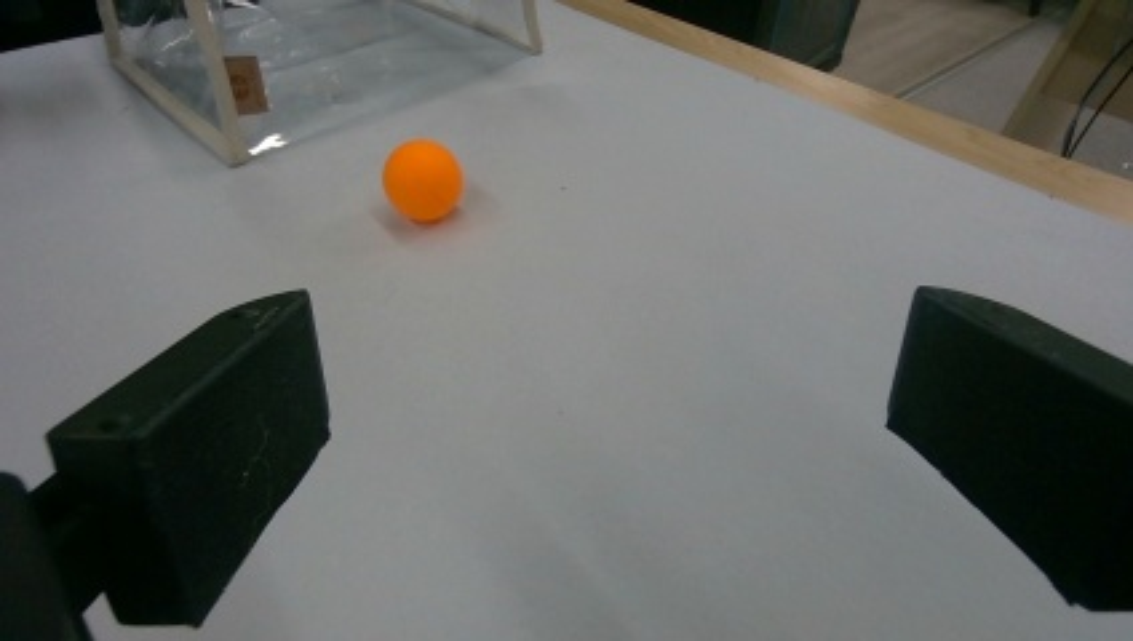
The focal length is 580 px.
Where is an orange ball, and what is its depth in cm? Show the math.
Location: (423, 180)
Endpoints: (422, 140), (422, 223)
Size in the image = 223 - 140 = 83 px
Actual size ~ 4.0 cm
Distance = focal length * actual size / size in the image = 580 * 4.0 / 83 = 28.0 cm
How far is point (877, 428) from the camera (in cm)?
21.8
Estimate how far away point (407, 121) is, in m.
0.382
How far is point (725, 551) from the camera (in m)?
0.185
